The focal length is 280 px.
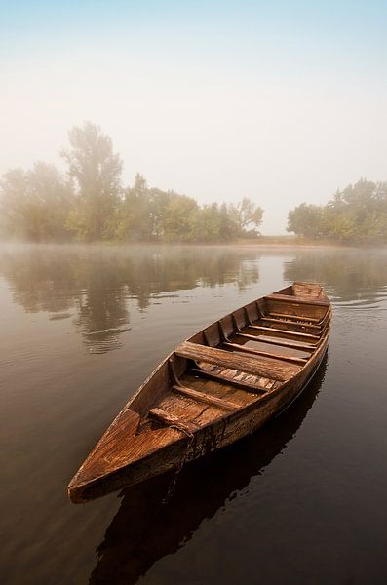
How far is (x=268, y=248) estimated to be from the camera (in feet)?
257

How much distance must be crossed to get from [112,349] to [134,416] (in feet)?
19.2

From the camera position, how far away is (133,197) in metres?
70.7

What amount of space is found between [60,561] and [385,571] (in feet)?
12.9

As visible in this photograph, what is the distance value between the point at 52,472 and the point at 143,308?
10.7m

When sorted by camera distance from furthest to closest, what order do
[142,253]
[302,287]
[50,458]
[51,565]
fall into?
[142,253]
[302,287]
[50,458]
[51,565]

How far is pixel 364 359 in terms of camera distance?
30.5 ft

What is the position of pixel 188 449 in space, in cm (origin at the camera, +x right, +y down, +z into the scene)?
(-7, 218, 394)

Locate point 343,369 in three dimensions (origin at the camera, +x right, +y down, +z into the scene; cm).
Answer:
(460, 234, 870)

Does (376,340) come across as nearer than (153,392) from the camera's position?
No

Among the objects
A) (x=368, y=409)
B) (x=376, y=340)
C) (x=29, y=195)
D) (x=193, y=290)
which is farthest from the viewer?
(x=29, y=195)

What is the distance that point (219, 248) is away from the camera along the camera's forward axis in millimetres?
76750

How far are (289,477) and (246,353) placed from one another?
3629 mm

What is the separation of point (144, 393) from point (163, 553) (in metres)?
2.20

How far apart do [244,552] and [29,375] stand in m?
6.71

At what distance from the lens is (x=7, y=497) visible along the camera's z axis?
4180 mm

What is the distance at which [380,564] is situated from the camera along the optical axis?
355 centimetres

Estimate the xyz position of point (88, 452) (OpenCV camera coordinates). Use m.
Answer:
(-1.90, 2.90, 5.13)

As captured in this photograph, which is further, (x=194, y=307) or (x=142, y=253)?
(x=142, y=253)

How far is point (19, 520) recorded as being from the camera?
3.86m

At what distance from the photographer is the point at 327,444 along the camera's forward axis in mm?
5582

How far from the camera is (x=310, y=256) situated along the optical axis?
53.4m

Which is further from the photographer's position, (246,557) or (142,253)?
(142,253)
